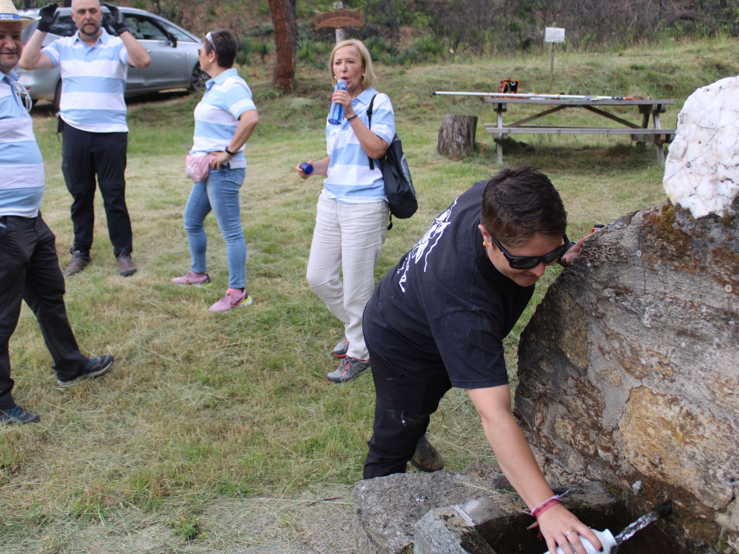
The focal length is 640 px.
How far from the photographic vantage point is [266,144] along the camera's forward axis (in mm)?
10195

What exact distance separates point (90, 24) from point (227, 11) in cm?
1675

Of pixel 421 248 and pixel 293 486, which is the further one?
pixel 293 486

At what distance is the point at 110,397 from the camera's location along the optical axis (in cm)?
353

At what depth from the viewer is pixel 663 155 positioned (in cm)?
835

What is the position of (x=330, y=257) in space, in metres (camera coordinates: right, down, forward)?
(-0.21, -0.10, 3.41)

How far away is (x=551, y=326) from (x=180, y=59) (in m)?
11.0

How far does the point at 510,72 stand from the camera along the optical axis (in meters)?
12.6

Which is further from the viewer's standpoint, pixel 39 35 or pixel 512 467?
pixel 39 35

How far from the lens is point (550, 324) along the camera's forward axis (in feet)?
7.36

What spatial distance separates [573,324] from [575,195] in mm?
4718

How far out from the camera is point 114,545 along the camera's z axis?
2.54m

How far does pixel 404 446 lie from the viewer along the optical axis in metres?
2.44

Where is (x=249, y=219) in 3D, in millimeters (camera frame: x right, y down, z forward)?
(-1178, -567, 6323)

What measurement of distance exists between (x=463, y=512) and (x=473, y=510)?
3cm

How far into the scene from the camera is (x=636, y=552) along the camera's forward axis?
2026mm

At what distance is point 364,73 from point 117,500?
91.4 inches

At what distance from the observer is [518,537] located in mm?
1950

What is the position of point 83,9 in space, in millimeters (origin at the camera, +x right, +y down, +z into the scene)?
(-1942, -1818, 4407)

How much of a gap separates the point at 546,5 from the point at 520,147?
37.8 ft

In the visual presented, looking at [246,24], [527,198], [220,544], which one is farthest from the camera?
[246,24]

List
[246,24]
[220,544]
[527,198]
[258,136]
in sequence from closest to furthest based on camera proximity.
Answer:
[527,198], [220,544], [258,136], [246,24]

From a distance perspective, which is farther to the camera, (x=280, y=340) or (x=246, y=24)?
(x=246, y=24)
